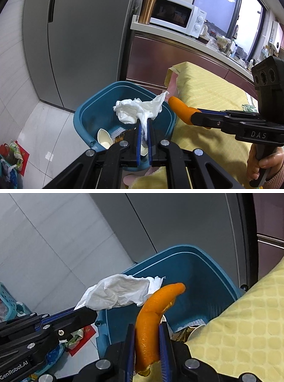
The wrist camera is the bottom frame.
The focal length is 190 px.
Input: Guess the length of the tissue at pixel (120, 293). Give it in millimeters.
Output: About 79 mm
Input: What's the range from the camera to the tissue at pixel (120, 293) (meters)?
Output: About 0.170 m
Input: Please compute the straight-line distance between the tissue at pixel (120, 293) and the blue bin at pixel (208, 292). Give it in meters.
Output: About 0.202 m
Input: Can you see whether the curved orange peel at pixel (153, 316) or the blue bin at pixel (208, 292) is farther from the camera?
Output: The blue bin
